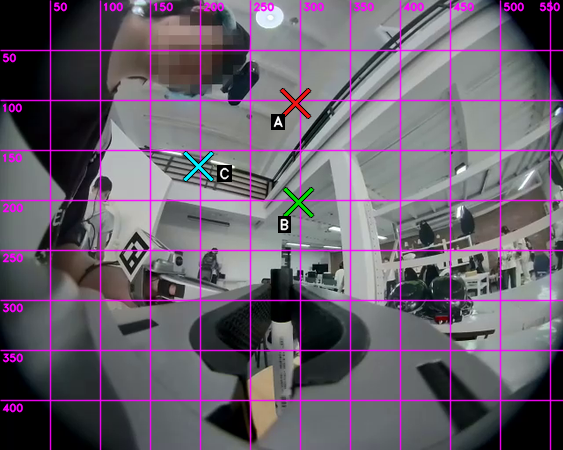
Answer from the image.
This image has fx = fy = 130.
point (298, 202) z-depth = 2.7 metres
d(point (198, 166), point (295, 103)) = 3.0 metres
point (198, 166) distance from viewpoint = 3.0 metres
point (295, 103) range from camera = 2.7 metres
